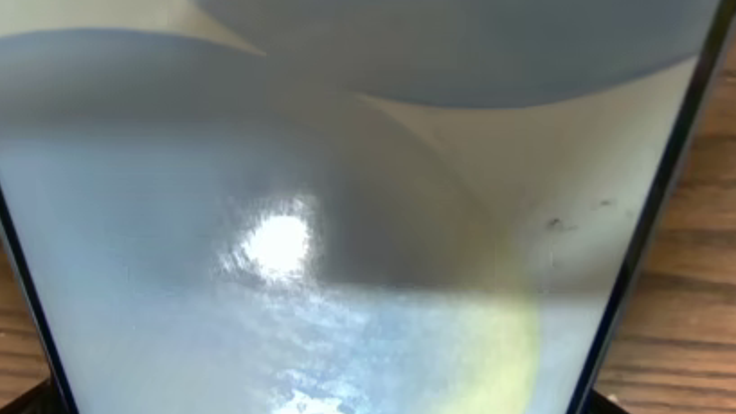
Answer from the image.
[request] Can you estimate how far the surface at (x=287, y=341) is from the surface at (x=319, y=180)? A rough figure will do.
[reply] 24 millimeters
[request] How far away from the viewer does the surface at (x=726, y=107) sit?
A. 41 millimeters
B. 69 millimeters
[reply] B
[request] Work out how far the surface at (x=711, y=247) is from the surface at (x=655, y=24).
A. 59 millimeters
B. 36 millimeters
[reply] B
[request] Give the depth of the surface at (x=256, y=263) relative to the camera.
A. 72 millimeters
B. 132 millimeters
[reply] A
